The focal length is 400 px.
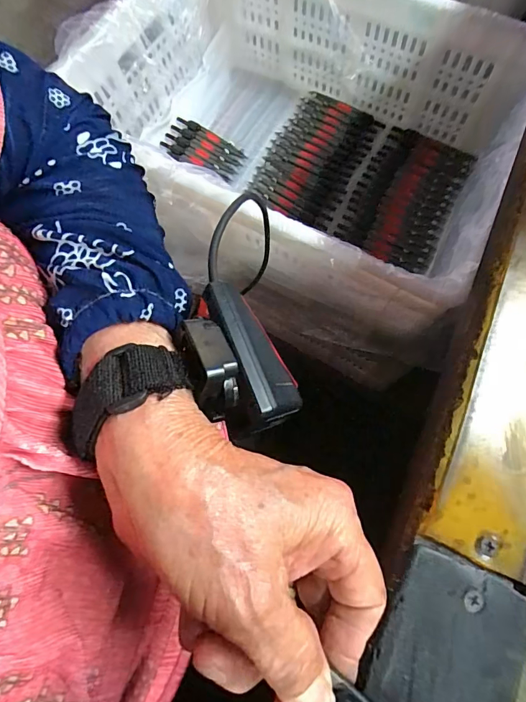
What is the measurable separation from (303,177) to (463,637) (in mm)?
531

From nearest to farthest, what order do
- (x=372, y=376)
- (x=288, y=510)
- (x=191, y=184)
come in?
(x=288, y=510) → (x=191, y=184) → (x=372, y=376)

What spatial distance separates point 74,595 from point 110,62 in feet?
1.681

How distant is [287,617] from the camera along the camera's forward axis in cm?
14.4

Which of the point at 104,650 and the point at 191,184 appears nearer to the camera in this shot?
the point at 104,650

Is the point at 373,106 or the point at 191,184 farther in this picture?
the point at 373,106

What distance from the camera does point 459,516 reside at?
182 mm

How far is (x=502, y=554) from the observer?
17.7 cm

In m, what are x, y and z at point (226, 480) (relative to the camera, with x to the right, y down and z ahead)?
(-0.012, 0.042, 0.144)

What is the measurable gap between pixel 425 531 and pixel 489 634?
0.125 ft

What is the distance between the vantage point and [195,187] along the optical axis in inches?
14.43

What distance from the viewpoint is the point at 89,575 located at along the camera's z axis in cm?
20.1

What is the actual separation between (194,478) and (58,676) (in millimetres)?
120

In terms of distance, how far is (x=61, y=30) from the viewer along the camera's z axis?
44.3 cm

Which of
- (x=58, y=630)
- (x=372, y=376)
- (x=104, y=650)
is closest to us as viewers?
(x=58, y=630)

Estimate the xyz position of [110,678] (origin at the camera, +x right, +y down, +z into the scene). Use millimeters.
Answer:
(-72, 154, 218)

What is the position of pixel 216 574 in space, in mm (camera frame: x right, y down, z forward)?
(-14, 68, 136)

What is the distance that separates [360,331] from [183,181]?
0.770 feet

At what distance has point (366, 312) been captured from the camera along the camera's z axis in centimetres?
42.7

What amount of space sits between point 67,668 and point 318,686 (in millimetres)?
105

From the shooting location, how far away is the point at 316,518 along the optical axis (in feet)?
0.508

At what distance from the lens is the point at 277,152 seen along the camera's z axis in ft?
1.845
